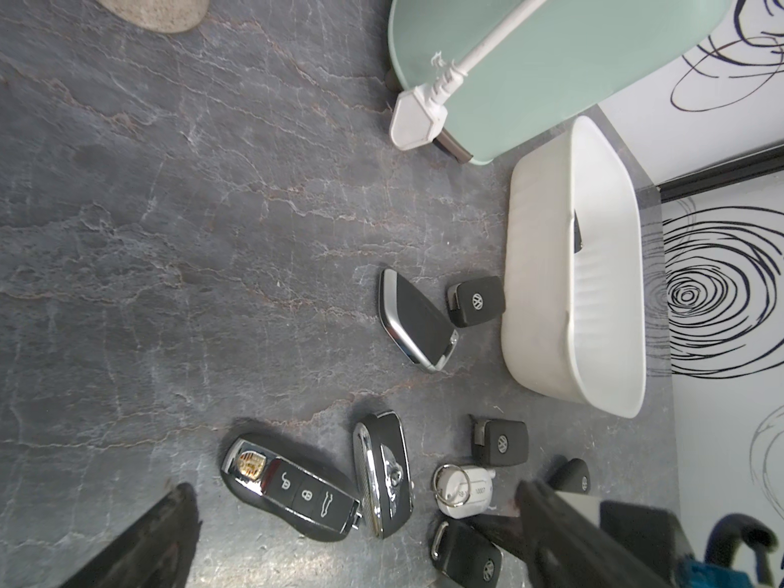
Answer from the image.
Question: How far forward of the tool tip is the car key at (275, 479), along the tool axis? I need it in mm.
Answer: 46 millimetres.

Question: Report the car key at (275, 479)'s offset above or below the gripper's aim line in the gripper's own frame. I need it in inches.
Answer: 2.1 inches down.

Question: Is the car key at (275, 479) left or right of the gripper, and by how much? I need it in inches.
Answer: 1.5 inches to the left.

